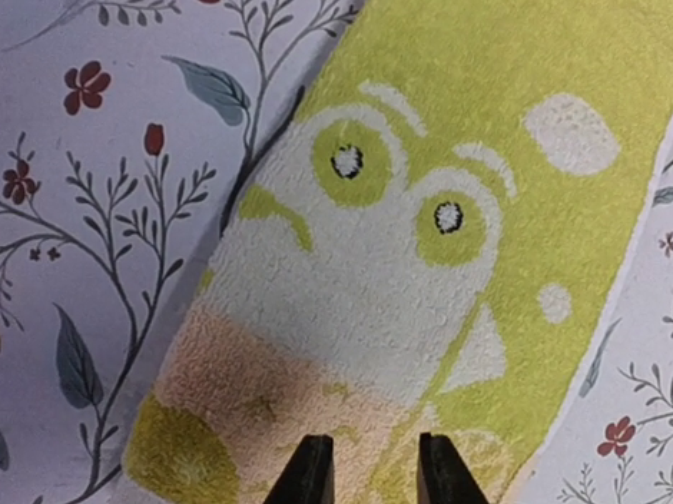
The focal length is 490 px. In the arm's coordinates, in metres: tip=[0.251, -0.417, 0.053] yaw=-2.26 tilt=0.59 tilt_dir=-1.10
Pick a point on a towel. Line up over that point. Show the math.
Towel: at (418, 258)
Spot straight below the gripper: (340, 399)
Gap right in the image ~ 0.024 m
Gap up in the image ~ 0.042 m
Image right, in the arm's axes = (cos(yaw), sin(yaw)) = (cos(-2.26), sin(-2.26)) = (-0.636, -0.772)
Image up, in the arm's axes = (-sin(yaw), cos(yaw)) = (0.772, -0.636)
Move = gap right * image right + gap up * image up = 0.024 * (-0.636, -0.772) + 0.042 * (0.772, -0.636) = (0.017, -0.045) m
Goal = tip + move = (0.251, -0.417) + (0.017, -0.045) = (0.268, -0.462) m
Distance to move = sqrt(0.017**2 + (-0.045)**2) = 0.048 m
Lined up already (within 0.02 m)? 0.048 >= 0.02, so no
